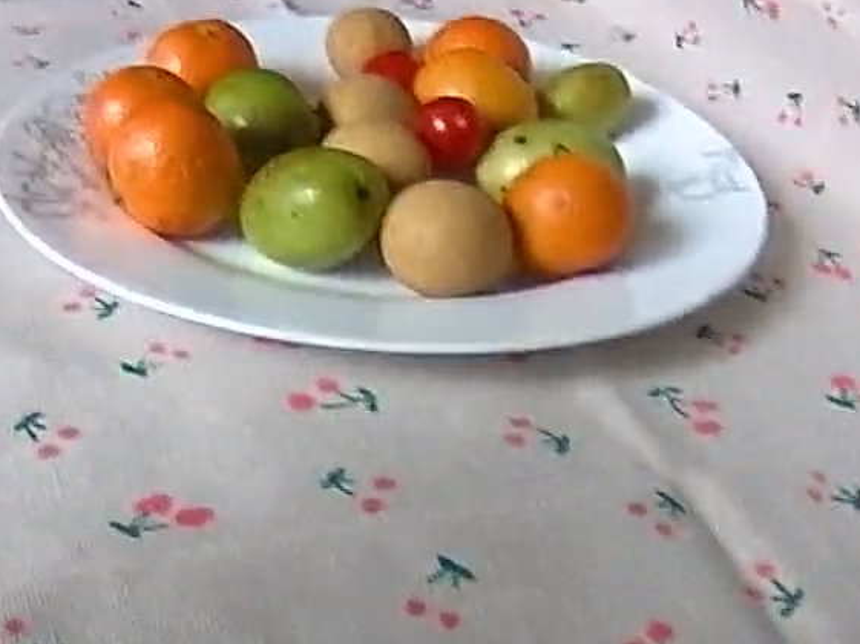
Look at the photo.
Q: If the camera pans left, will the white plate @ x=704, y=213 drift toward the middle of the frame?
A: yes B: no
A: B: no
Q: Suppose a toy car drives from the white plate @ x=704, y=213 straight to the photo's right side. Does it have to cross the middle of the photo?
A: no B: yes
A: A: no
